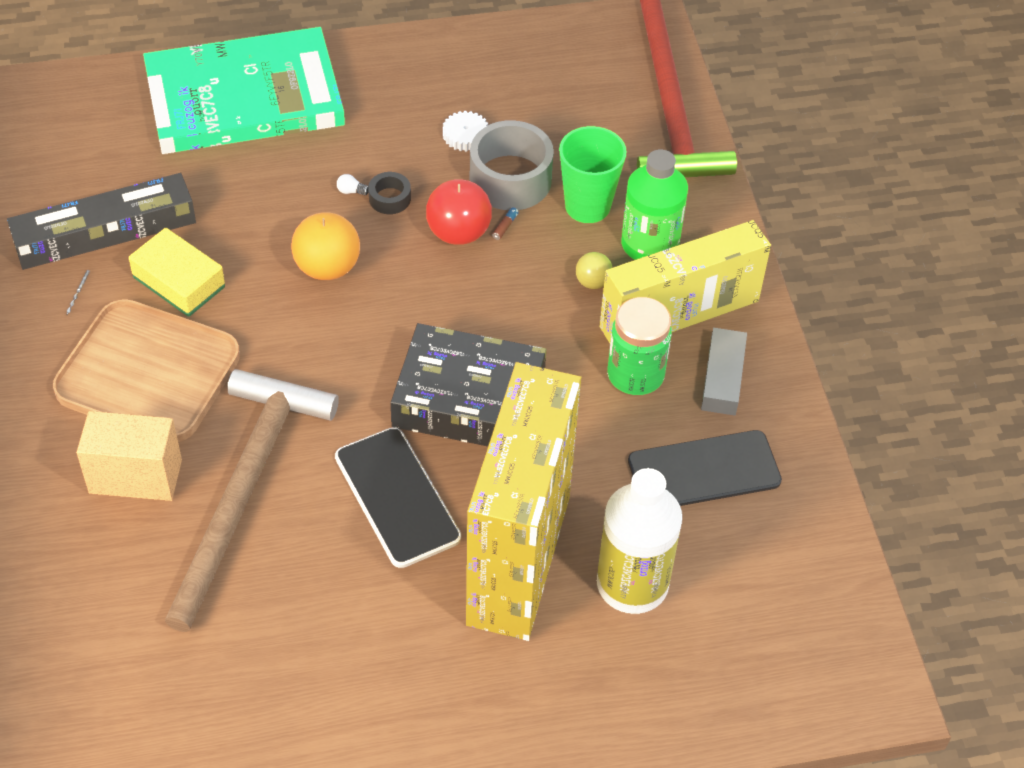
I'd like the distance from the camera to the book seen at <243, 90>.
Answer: I'd say 2.05 metres.
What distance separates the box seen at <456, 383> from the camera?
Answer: It's 1.79 metres away.
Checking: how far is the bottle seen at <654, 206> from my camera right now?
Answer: The bottle seen at <654, 206> sits about 1.87 metres away.
